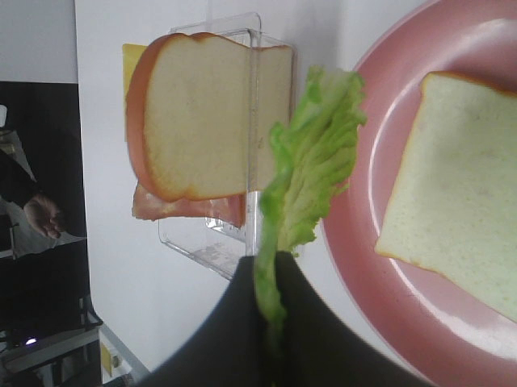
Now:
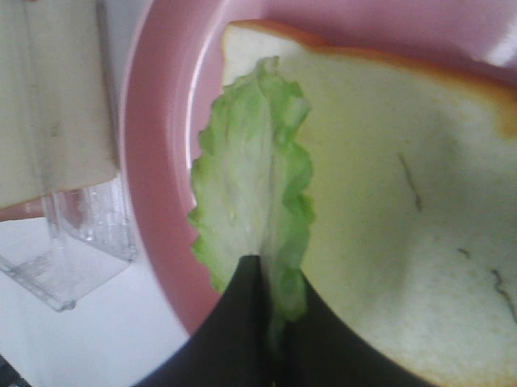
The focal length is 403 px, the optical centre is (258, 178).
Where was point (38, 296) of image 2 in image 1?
[219, 272]
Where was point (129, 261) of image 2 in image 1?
hidden
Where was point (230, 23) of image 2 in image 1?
[430, 72]
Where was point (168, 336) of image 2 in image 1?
hidden
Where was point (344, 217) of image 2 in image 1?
out of view
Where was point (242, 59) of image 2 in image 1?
[439, 97]
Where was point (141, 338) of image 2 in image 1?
hidden
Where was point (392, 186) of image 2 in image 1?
out of view
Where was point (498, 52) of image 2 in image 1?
out of view
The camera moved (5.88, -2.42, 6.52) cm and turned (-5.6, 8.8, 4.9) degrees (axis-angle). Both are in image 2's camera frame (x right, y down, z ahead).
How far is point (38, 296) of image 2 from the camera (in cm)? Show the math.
Match in image 1: (219, 272)
Lens distortion: small
With the camera's turn undone = (219, 272) rotated by (5.6, -8.8, -4.9) degrees = (163, 239)
Shift in x = 163 - 38 = 125 px
Pixels from centre = 163 - 258 = -95 px
Depth = (focal length * move right - pixels from centre * move ahead) / shift = (403 * 5.88 - (-95) * 6.52) / 125 = (2369.64 - (-619.4)) / 125 = 2989.04 / 125 = 23.9 cm
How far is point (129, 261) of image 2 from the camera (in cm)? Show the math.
Match in image 1: hidden, so can't triangulate
Depth by eye ~ 26.8 cm
